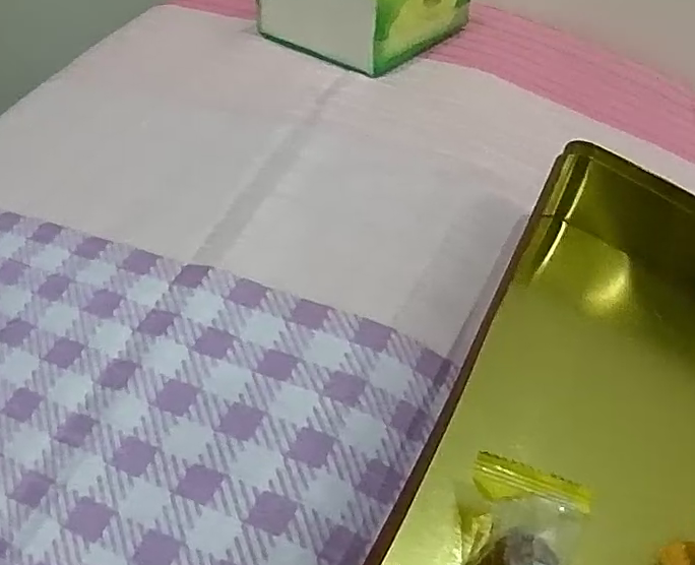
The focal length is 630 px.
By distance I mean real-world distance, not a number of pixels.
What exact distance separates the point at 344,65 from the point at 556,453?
280 mm

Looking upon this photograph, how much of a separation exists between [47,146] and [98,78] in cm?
7.7

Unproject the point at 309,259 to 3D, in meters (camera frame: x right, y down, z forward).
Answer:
(-0.016, -0.010, 0.263)

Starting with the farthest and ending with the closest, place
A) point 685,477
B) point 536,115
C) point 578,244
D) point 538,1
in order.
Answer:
point 538,1 → point 536,115 → point 578,244 → point 685,477

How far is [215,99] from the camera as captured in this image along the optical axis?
35.1 centimetres

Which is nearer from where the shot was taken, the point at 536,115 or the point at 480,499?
the point at 480,499

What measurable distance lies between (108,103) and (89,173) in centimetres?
7.1

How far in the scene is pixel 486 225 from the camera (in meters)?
0.295

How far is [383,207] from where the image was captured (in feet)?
0.962

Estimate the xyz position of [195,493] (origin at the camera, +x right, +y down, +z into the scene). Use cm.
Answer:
(-4.8, 6.7, 18.7)

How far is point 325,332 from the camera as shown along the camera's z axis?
23.7cm

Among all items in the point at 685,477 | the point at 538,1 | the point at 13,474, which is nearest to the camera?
the point at 13,474

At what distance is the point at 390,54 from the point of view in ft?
1.263

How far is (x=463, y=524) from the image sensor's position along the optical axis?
0.624ft

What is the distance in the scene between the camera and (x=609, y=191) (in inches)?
10.83

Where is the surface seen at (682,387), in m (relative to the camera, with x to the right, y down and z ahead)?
(0.149, 0.037, 0.246)

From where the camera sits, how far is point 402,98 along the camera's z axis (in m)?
0.372

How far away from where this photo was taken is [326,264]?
263 millimetres

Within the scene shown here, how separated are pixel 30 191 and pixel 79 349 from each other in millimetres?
111

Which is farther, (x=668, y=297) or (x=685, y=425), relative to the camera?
(x=668, y=297)

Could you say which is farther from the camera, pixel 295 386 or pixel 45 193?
pixel 45 193

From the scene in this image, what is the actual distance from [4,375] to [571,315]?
0.769 feet

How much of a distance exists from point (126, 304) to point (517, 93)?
293 mm
